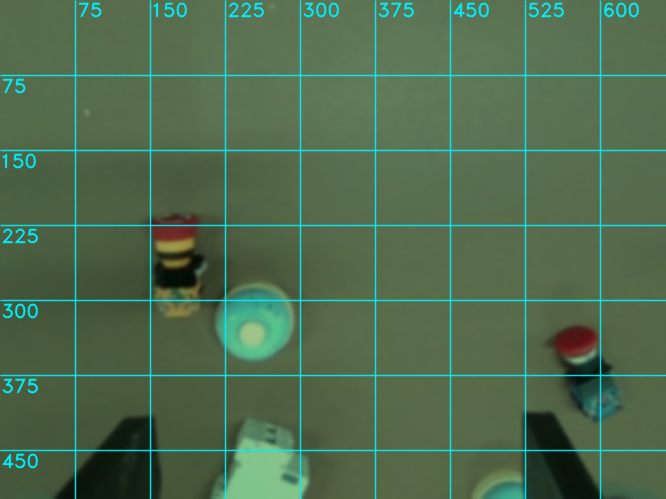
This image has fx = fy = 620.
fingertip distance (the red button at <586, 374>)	17.3 inches
